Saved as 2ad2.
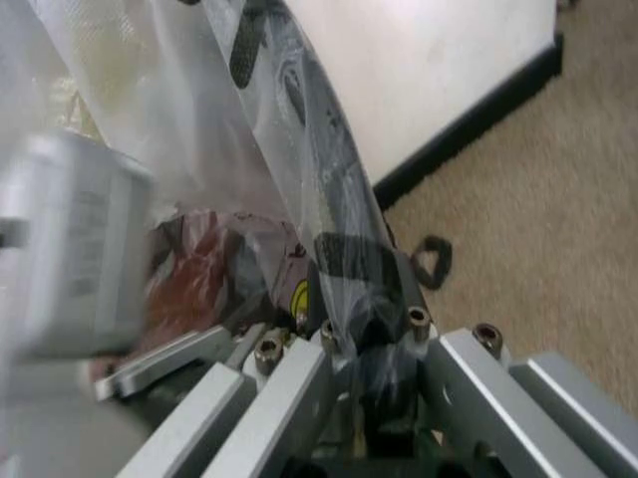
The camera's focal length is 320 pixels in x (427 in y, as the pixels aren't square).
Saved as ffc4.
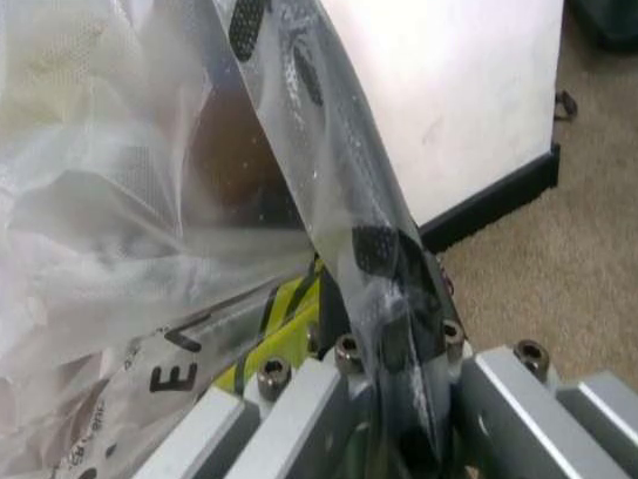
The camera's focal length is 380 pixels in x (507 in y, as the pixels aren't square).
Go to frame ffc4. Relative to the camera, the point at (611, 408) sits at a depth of 0.07 m.
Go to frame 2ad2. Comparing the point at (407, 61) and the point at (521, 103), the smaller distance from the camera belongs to the point at (407, 61).
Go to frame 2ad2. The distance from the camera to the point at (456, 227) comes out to 0.49 m.
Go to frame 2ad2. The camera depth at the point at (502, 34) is 0.45 m.
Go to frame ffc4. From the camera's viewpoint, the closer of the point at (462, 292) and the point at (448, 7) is the point at (448, 7).
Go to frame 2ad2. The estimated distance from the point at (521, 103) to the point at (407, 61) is 0.22 m.
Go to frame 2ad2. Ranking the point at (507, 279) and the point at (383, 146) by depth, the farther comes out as the point at (383, 146).
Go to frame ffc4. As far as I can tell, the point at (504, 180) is 0.53 m from the camera.
